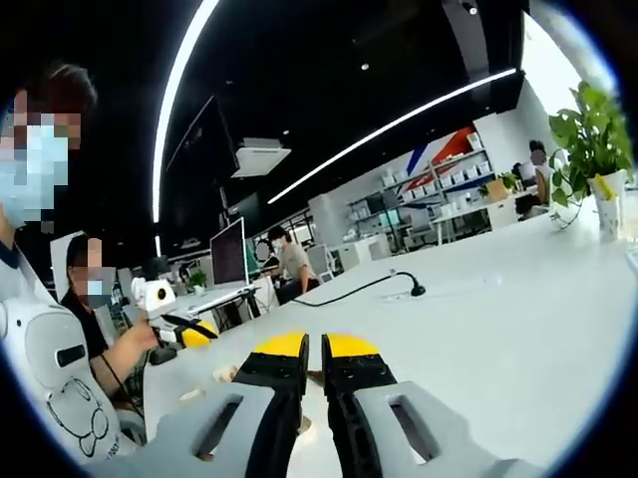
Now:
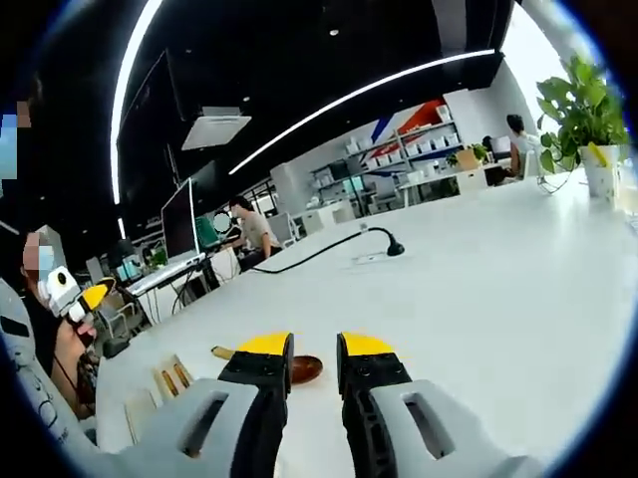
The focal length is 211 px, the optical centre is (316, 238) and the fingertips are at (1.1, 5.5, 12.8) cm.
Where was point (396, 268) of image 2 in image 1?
[419, 306]
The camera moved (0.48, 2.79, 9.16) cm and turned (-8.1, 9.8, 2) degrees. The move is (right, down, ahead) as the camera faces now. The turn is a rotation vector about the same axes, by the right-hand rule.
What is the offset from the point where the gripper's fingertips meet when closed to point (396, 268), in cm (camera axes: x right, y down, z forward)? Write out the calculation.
In image 1: (419, 306)
Lens distortion: too large to triangulate
Estimated depth ≈ 34.4 cm
Right of the camera ≈ 13.8 cm
Down from the camera ≈ 5.2 cm
Offset = (right, down, depth) − fingertips = (13.8, 5.2, 34.4) − (1.1, 5.5, 12.8) = (12.7, -0.3, 21.6) cm
If I closed now, would that point be between the fingertips? no
